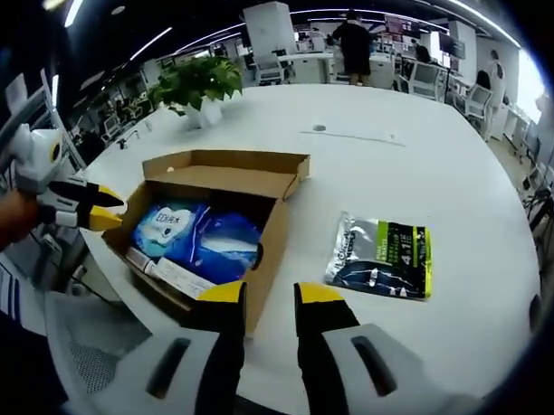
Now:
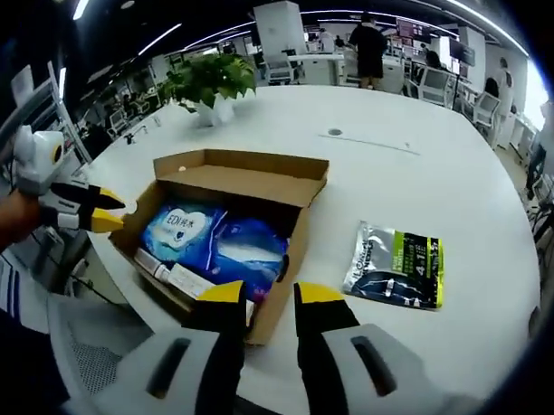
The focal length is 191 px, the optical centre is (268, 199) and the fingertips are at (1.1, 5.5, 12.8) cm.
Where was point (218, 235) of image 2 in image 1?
[201, 230]
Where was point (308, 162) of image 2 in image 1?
[288, 157]
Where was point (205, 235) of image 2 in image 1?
[190, 230]
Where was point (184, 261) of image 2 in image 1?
[171, 256]
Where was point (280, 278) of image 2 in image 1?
[255, 266]
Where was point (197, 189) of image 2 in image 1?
[184, 187]
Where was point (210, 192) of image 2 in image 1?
[196, 189]
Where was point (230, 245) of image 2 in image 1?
[213, 239]
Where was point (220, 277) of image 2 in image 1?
[203, 268]
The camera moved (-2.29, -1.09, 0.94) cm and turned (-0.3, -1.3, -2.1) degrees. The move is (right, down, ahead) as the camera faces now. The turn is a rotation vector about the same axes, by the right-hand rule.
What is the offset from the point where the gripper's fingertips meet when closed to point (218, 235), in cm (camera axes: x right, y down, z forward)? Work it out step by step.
Same point in image 1: (201, 230)
Lens distortion: too large to triangulate
Depth by eye ≈ 25.8 cm
Right of the camera ≈ -7.1 cm
Down from the camera ≈ 5.0 cm
From the fingertips = (right, down, depth) - fingertips = (-7.1, 5.0, 25.8) - (1.1, 5.5, 12.8) = (-8.2, -0.5, 13.0) cm
Between the fingers? no
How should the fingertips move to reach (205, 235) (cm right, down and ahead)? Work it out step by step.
Same point in image 1: (190, 230)
Lens distortion: too large to triangulate
Depth by eye ≈ 26.2 cm
Right of the camera ≈ -9.0 cm
Down from the camera ≈ 5.3 cm
From the fingertips = (right, down, depth) - fingertips = (-9.0, 5.3, 26.2) - (1.1, 5.5, 12.8) = (-10.1, -0.2, 13.4) cm
Between the fingers? no
